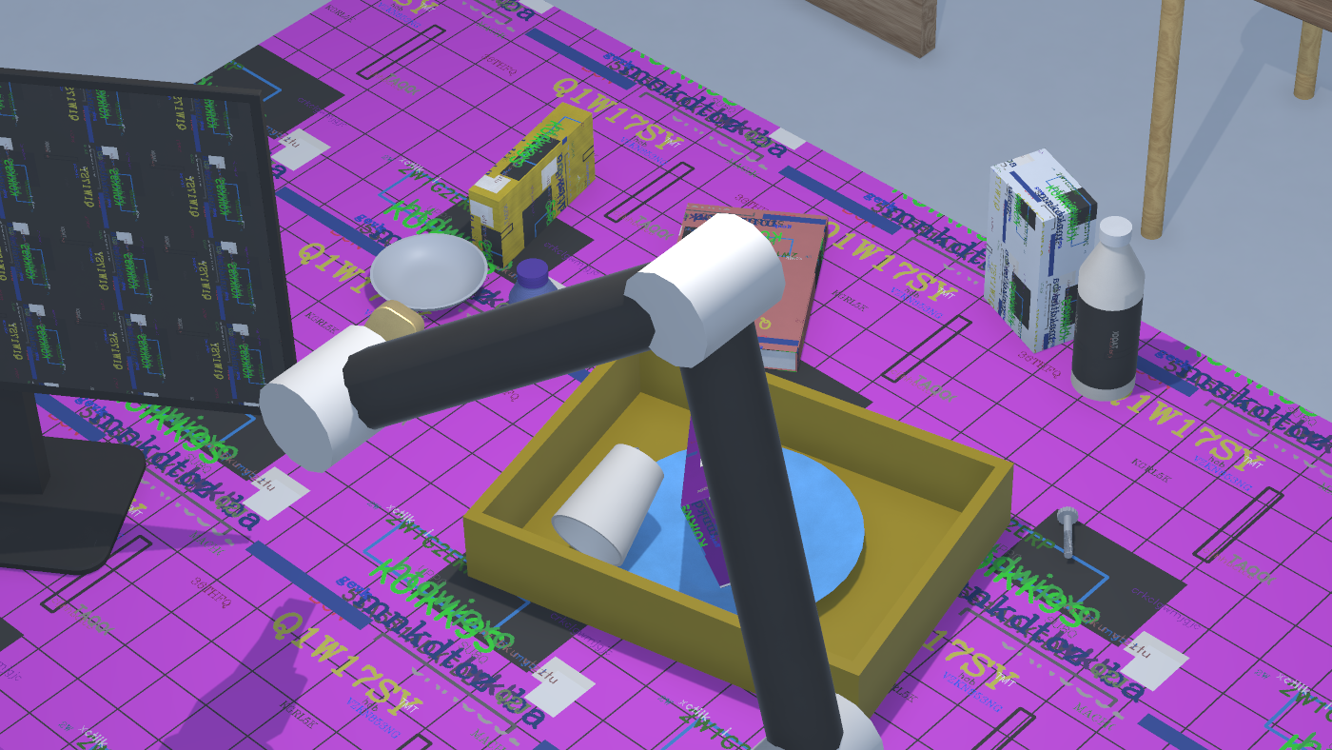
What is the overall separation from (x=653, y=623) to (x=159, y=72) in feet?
6.542

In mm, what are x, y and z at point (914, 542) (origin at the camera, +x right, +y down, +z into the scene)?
(227, 152, 3063)

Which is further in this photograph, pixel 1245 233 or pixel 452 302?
pixel 1245 233

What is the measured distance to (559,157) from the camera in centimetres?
339.1

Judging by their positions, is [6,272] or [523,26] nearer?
[6,272]

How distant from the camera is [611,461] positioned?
3013 mm

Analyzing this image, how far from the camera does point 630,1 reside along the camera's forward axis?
15.757 feet

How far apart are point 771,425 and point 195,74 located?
2.316 meters

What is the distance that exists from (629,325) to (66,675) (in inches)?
29.70

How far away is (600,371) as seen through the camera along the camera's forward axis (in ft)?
10.298

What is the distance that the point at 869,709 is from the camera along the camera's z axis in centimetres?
289.6

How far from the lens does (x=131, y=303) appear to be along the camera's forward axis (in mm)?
2930

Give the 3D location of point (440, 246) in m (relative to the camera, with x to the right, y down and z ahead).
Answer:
(-0.227, -0.130, 3.377)

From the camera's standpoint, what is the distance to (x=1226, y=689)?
9.587 ft

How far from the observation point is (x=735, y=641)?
9.520ft

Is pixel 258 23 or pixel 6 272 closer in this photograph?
pixel 6 272

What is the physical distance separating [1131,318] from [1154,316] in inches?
44.82
